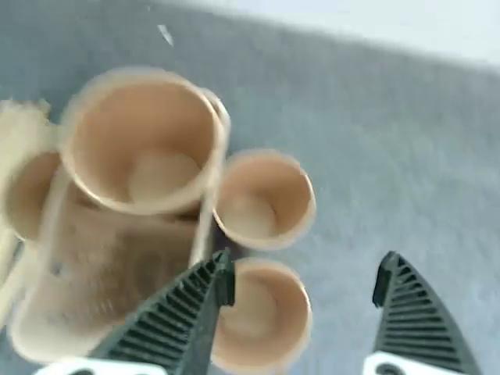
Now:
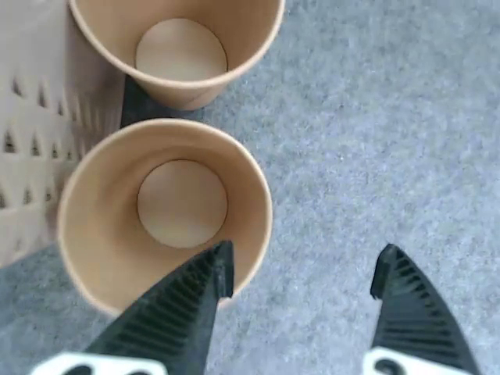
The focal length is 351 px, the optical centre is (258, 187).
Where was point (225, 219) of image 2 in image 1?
[275, 320]
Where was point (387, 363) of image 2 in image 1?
on the gripper
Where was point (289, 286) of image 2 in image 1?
[321, 373]
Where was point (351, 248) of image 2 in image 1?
[365, 345]
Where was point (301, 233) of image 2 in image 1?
[328, 332]
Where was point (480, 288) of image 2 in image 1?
out of view
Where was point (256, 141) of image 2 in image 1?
[295, 265]
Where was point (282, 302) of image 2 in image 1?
out of view
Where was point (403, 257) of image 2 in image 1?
on the gripper
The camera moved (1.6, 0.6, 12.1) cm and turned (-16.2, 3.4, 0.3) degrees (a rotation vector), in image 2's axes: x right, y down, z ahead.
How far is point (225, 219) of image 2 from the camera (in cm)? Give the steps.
In image 1: (275, 320)
Lens distortion: small
Corrected for the turn = (275, 320) rotated by (16.2, -3.4, -0.3) degrees = (254, 215)
Parallax in x = 254 - 225 = 29 px
Pixels from centre = 254 - 258 = -4 px
Depth = (focal length · move right - pixels from centre · move ahead) / parallax = (351 · 1.6 - (-4) · 12.1) / 29 = (561.6 - (-48.4)) / 29 = 610 / 29 = 21.0 cm
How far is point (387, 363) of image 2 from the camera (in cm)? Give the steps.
In image 1: it moves with the camera, so can't triangulate
Depth ≈ 7.4 cm
